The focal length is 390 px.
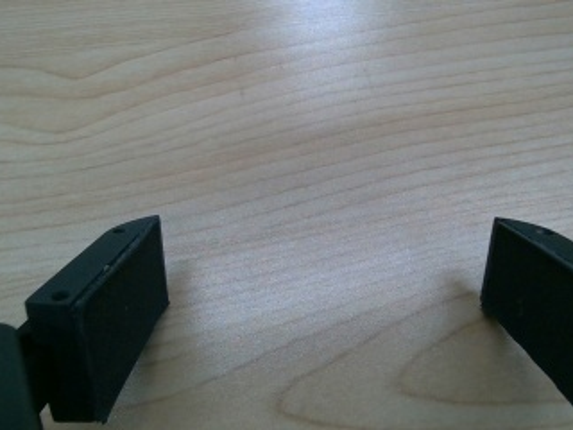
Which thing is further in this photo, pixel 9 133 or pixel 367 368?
pixel 9 133

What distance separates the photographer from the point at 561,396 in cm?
8.9

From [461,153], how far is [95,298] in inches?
4.32

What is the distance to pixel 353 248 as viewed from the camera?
0.353ft

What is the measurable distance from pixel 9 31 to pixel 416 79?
15.4 cm

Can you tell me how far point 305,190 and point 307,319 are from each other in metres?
0.038

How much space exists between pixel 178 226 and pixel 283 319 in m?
0.040

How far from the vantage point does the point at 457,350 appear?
94mm

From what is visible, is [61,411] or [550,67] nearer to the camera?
[61,411]

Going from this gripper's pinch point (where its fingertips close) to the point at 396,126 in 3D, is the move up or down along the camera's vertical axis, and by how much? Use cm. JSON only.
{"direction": "up", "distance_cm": 3.7}

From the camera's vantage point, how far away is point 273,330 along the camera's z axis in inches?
3.84

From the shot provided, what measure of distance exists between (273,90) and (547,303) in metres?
0.101

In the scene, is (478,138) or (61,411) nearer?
(61,411)

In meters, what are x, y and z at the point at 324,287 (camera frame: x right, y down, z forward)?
(0.010, 0.019, 0.103)

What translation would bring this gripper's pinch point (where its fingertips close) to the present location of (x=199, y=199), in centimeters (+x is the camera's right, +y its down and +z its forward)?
(-3.6, -1.2, 0.2)

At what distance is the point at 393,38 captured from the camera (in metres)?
0.147

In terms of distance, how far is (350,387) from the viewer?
0.091m

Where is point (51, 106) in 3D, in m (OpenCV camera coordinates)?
(-0.079, -0.037, 0.131)

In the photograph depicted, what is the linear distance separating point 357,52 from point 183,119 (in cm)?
6.8

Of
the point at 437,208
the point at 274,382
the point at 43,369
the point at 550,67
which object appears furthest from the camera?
the point at 550,67

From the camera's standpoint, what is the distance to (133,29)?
0.149m

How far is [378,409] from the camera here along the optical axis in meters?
0.088

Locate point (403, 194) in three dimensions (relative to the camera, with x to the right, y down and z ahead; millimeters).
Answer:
(35, -6, 115)

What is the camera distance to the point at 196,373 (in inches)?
3.65

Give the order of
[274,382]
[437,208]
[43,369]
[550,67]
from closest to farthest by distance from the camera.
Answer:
[43,369]
[274,382]
[437,208]
[550,67]

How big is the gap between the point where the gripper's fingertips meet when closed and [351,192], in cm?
1.7

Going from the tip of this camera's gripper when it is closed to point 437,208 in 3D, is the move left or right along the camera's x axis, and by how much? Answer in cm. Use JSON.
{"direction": "right", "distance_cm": 3.4}
